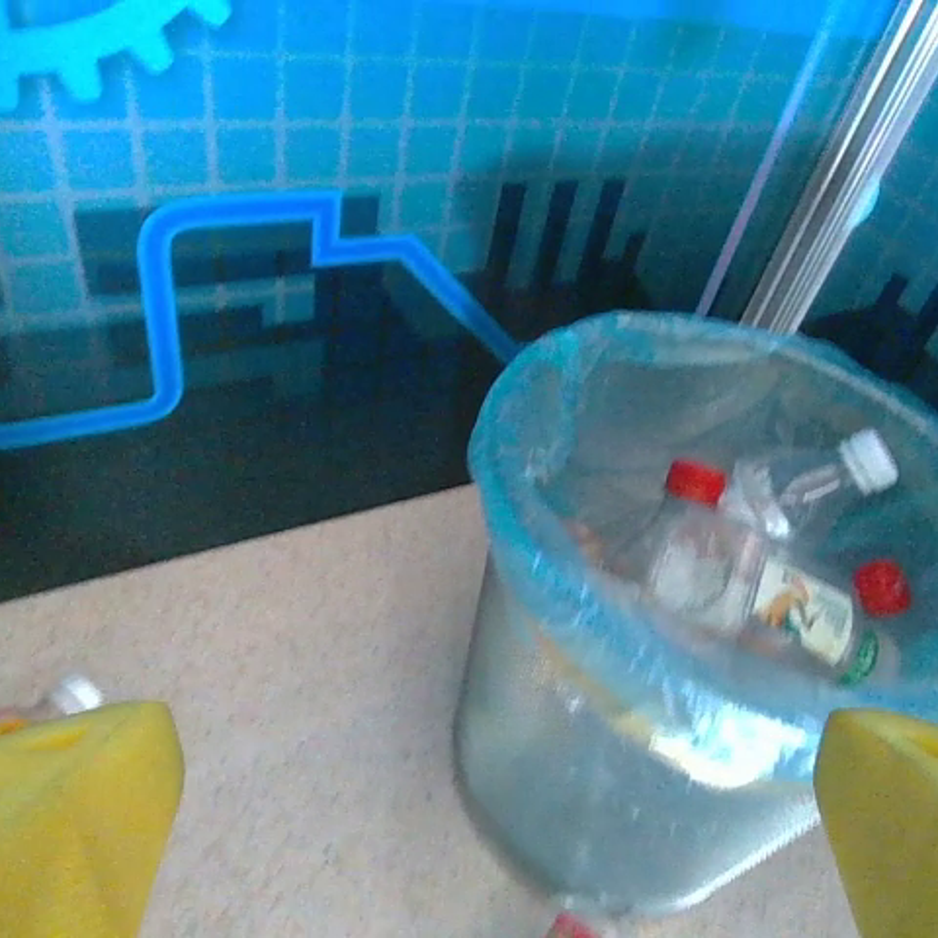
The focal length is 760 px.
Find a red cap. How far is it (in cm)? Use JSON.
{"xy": [882, 585], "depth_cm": 41.3}
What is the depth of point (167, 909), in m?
0.428
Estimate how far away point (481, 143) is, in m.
0.482
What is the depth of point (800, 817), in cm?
34.6
